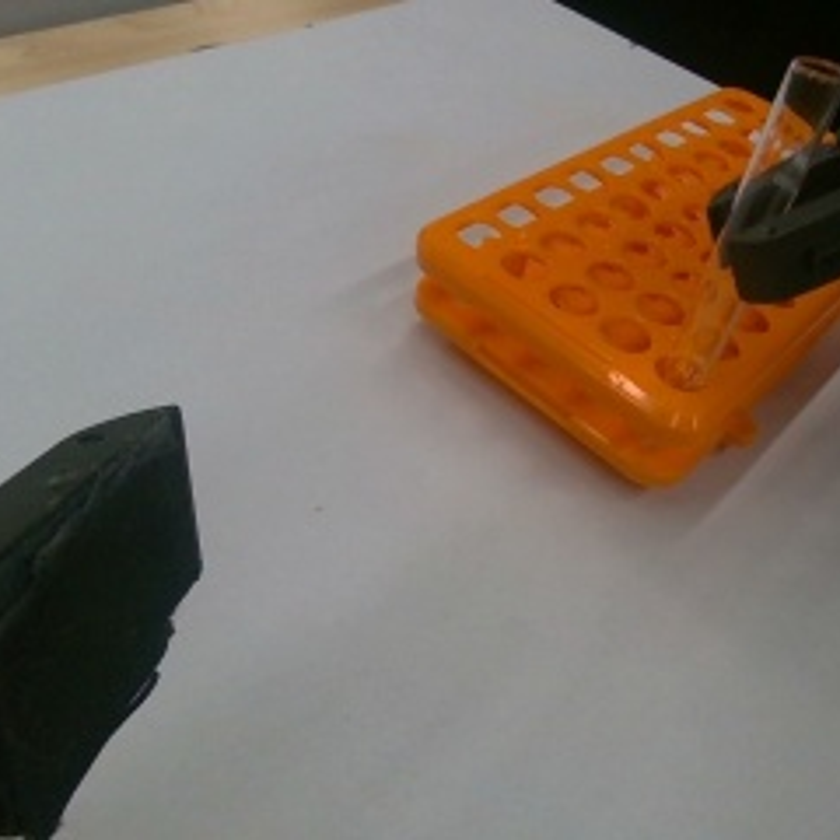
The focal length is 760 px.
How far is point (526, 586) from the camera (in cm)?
24.1
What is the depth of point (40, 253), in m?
0.303
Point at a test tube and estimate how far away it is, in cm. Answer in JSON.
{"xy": [813, 85], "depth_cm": 18.8}
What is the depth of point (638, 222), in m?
0.303
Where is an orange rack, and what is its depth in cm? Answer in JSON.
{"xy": [561, 288], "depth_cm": 26.8}
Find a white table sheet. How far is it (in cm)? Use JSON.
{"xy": [509, 649], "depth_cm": 22.6}
